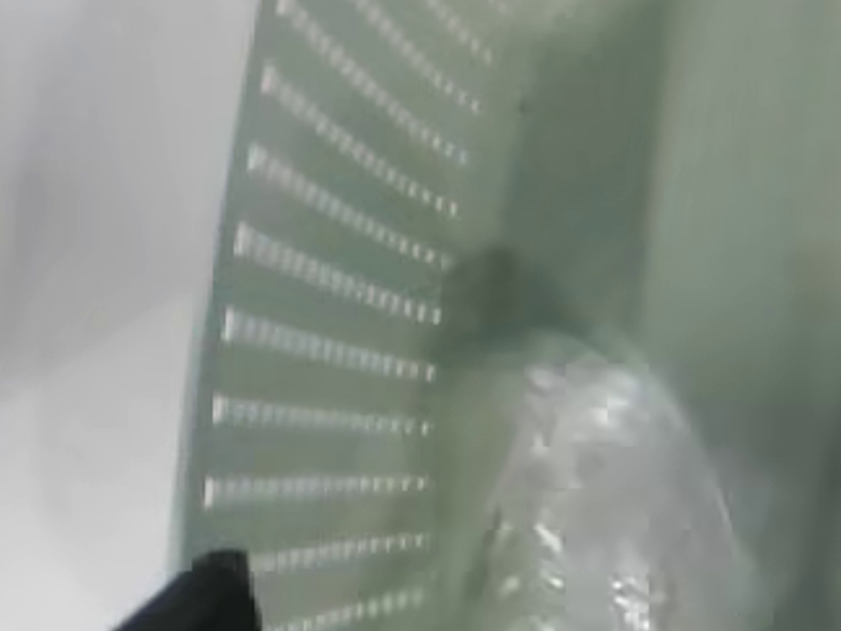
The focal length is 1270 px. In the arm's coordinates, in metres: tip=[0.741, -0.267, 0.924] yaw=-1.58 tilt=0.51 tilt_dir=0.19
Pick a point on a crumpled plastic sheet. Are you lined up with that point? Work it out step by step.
Crumpled plastic sheet: at (587, 564)
Going straight down, the gripper lands at: (656, 494)
Error right in the image ≈ -0.013 m
Error up in the image ≈ -0.013 m
Image right, in the arm's axes = (cos(yaw), sin(yaw)) = (cos(-1.58), sin(-1.58)) = (-0.009, -1.000)
Image up, in the arm's axes = (-sin(yaw), cos(yaw)) = (1.000, -0.009)
Move = error right · image right + error up · image up = -0.013 · (-0.009, -1.000) + (-0.013) · (1.000, -0.009) = (-0.013, 0.013) m
Goal = tip + move = (0.741, -0.267) + (-0.013, 0.013) = (0.728, -0.254) m
Length of the move = √((-0.013)² + 0.013²) = 0.018 m
Lined up (within 0.02 m)? 0.018 < 0.02, so yes
